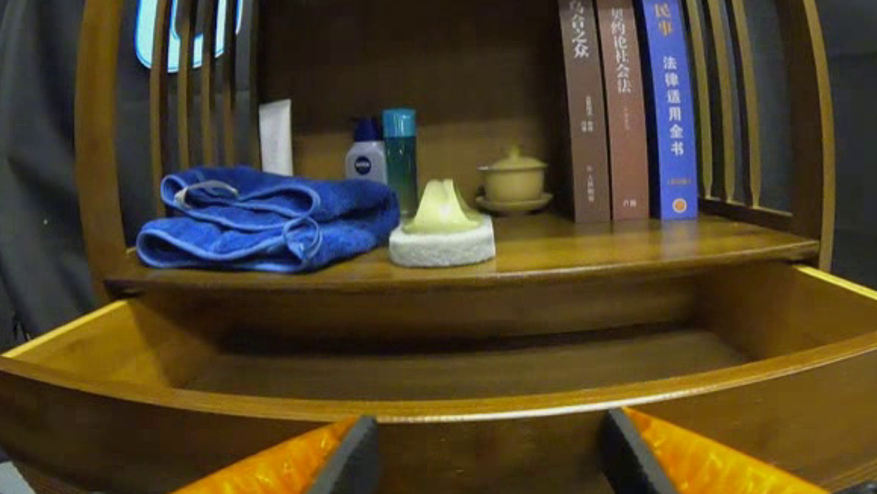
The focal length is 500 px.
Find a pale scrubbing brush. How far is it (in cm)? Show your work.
Position in the image: (446, 238)
Edges: (403, 222), (491, 222)
Size in pixels = 491 - 403 = 88 px
Physical size ≈ 6.2 cm
Depth = focal length · physical size / size in pixels = 500 · 6.2 / 88 = 35.2 cm
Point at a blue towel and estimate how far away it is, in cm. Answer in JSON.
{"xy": [256, 218], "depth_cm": 34.7}
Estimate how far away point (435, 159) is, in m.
0.636
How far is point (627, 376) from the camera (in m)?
0.361
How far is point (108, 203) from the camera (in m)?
0.299
